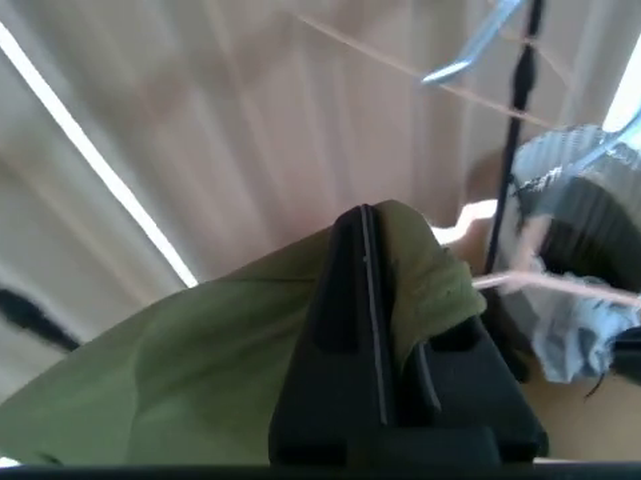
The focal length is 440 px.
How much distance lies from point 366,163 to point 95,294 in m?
0.609

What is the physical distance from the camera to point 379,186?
99.9cm

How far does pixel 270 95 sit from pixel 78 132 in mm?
292

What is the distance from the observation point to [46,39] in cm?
55.2

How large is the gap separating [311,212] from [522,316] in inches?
19.75

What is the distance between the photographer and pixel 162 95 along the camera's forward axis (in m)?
0.661

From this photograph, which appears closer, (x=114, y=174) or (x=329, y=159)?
(x=114, y=174)

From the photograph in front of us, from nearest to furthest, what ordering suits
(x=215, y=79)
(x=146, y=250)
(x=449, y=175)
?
(x=215, y=79) → (x=146, y=250) → (x=449, y=175)

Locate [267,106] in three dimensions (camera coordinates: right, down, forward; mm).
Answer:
(-88, -228, 746)

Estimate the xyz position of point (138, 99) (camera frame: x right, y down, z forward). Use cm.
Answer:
(-26.5, -20.6, 65.2)

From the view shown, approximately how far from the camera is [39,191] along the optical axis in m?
0.697

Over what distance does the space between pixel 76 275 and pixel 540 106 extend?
110.4 cm

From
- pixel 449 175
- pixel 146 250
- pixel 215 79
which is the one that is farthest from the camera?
pixel 449 175

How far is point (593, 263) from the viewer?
107.5 centimetres

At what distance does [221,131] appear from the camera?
0.739 m

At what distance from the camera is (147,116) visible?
67.5 centimetres

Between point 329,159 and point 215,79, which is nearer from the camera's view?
point 215,79

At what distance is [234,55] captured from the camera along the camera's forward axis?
2.180ft

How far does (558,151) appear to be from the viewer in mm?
989

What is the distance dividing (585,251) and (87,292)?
1.157 m

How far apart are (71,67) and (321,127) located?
40.3cm

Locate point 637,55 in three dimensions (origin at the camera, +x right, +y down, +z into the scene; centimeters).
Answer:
(81.5, -47.5, 107.0)

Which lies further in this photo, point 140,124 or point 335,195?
point 335,195
